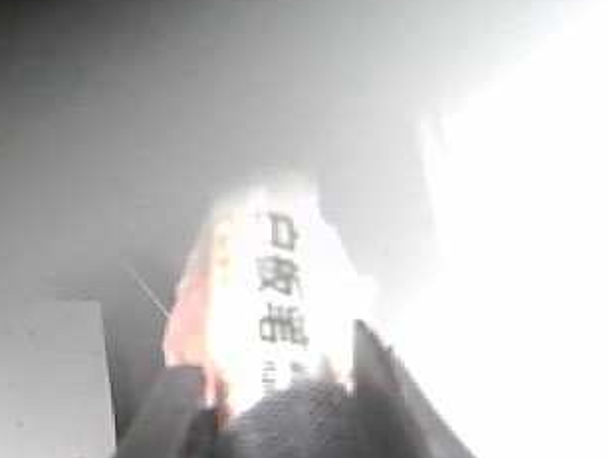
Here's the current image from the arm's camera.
Question: How far into the scene is the surface at (x=310, y=332), counting from the camera?
A: 62 millimetres
B: 123 millimetres
C: 31 millimetres
Answer: B

Question: In this picture, how far from the camera is the surface at (x=199, y=270)?
A: 201 millimetres
B: 133 millimetres
Answer: B

Question: How far off is the surface at (x=294, y=353) from the surface at (x=199, y=270)? Answer in millimetres.
Answer: 21 millimetres.

